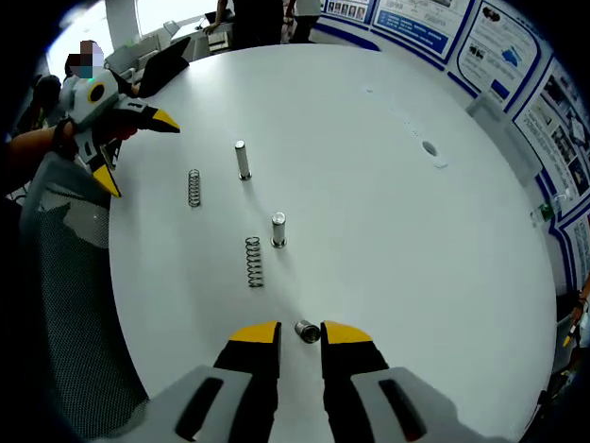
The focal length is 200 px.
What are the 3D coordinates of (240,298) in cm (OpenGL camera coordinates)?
(-5.7, -7.9, -19.0)

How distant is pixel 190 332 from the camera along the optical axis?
0.17 meters

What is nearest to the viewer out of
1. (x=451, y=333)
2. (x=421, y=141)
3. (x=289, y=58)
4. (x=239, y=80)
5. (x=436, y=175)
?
(x=451, y=333)

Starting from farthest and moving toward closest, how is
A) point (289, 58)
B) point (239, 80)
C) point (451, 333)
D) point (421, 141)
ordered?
point (289, 58) > point (239, 80) > point (421, 141) > point (451, 333)

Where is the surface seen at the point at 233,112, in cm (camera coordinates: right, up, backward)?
(-11.4, 20.0, -31.8)

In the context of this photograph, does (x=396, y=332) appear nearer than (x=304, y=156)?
Yes

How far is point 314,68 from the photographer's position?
439 mm

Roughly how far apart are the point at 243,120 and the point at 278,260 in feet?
0.81

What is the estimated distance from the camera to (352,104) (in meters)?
0.36

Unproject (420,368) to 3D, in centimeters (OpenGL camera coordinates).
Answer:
(15.4, -18.1, -15.9)

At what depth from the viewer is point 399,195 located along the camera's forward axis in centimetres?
26.3

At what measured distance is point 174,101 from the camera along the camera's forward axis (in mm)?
343

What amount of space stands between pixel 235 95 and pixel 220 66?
9.49 inches

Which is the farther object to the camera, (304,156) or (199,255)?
(304,156)

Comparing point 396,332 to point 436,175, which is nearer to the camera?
point 396,332

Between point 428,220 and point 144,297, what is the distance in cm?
39.5

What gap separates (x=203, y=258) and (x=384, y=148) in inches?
12.66

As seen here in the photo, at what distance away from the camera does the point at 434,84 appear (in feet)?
1.92

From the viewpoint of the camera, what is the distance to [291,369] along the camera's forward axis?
0.529 ft

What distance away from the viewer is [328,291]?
0.656 feet

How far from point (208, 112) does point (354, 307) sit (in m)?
0.40

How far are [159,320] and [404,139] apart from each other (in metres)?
0.49

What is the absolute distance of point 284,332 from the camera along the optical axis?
179mm
